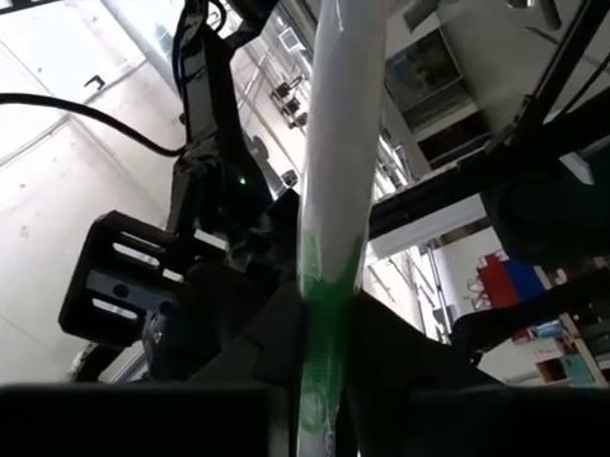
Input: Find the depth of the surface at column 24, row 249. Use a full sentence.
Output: The surface at column 24, row 249 sits 205.1 cm from the camera.
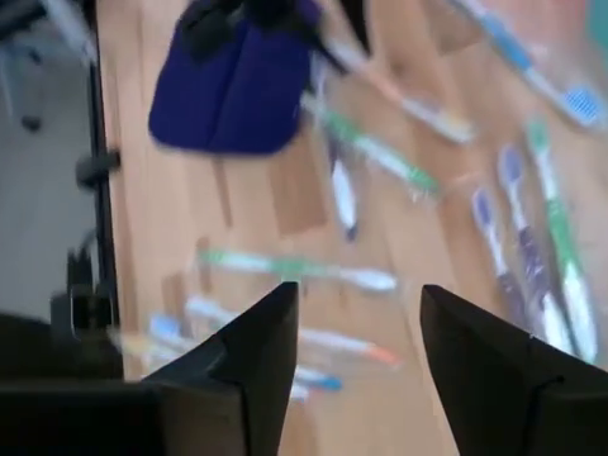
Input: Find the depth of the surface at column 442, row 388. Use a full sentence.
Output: The surface at column 442, row 388 sits 8.9 cm from the camera.
